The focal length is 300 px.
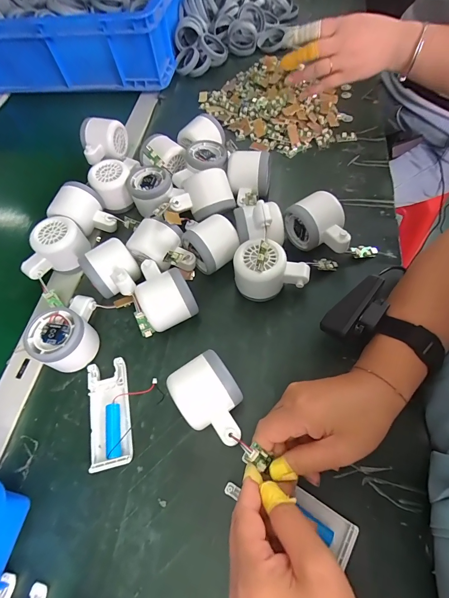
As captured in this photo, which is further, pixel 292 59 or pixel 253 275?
pixel 292 59

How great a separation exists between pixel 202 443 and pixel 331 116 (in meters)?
0.527

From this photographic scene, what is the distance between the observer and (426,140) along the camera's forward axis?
0.643m

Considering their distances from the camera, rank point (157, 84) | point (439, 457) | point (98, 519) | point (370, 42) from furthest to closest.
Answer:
point (157, 84)
point (370, 42)
point (98, 519)
point (439, 457)

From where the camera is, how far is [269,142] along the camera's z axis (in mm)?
496

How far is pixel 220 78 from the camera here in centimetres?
60.4

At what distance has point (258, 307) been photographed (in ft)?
1.190

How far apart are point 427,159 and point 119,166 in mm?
632

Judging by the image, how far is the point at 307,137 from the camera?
489 millimetres

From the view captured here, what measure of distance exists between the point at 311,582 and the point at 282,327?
0.215 meters

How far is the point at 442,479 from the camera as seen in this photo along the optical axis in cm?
23.6

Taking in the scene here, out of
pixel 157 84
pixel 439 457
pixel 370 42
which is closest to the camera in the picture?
pixel 439 457

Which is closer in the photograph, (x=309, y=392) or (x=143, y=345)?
(x=309, y=392)

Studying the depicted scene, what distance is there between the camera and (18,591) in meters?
0.254

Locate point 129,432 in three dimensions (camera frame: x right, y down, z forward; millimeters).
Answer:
(-95, 133, 304)

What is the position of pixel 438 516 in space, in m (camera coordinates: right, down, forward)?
(0.163, 0.166, 0.232)

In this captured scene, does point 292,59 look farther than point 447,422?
Yes

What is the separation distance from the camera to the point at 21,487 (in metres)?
0.291

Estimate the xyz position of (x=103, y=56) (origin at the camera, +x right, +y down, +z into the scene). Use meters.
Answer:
(-0.217, -0.437, 0.550)

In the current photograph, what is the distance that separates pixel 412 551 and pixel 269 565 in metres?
0.142

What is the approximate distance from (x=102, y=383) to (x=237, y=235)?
0.738 feet

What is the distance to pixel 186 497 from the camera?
283 mm

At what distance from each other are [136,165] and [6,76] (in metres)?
0.407
